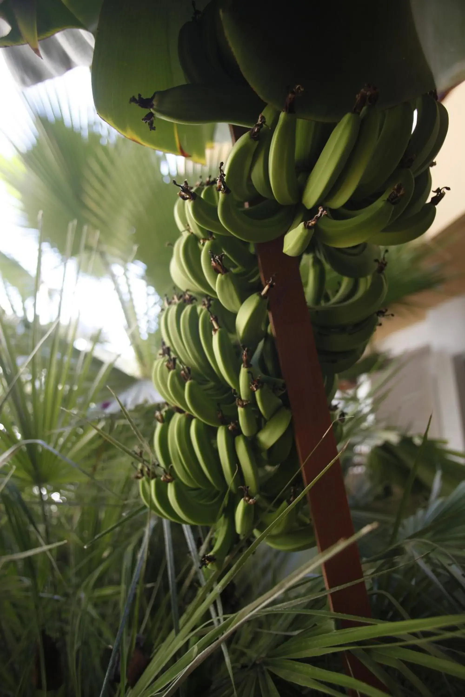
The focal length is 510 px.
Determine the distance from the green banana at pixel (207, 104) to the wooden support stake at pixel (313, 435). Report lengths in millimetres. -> That's roughly 531 millimetres.
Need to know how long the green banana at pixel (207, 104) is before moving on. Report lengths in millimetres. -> Roughly 193 millimetres.
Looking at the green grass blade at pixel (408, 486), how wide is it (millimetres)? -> About 9 millimetres, judging by the image.
